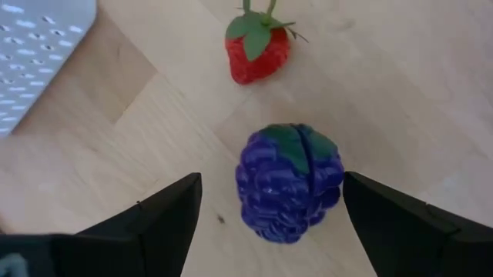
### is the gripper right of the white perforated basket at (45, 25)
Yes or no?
Yes.

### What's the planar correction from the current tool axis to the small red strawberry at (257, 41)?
The move is 0.006 m to the left and 0.058 m up.

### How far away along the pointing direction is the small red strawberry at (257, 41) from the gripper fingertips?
About 0.027 m, forward only.

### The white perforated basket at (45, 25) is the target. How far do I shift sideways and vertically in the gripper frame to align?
To line the gripper up with the white perforated basket at (45, 25) in its own frame, it should move 0.119 m to the left and 0.067 m up.

